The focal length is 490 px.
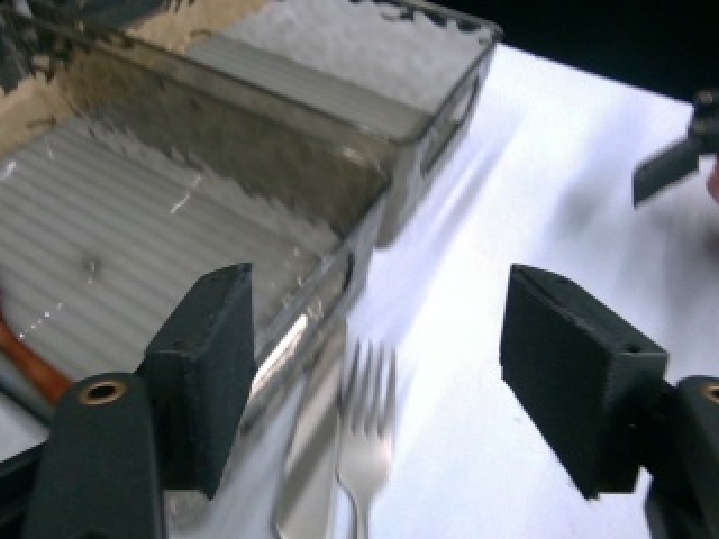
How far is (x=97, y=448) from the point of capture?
5.6 cm

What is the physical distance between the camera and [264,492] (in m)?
0.195

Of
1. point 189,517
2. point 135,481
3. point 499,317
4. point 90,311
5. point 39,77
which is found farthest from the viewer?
point 39,77

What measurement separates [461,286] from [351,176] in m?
0.094

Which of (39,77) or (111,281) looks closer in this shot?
(111,281)

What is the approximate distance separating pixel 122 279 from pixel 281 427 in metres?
0.117

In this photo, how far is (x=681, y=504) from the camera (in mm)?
66

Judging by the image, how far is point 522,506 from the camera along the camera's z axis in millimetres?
206

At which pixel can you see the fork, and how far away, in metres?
(367, 414), 0.221 metres

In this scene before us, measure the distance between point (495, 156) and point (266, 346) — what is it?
0.258 metres

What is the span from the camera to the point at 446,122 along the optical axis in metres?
0.262

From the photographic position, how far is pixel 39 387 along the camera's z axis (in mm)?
202

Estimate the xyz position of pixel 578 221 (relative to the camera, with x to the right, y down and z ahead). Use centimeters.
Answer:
(14.1, -3.1, 32.2)

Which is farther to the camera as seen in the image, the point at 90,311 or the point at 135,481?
the point at 90,311

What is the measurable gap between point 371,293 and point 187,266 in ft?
0.329

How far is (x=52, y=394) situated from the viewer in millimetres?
199

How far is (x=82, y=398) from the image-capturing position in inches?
2.52

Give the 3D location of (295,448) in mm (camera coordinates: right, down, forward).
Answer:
(-27, 75, 204)
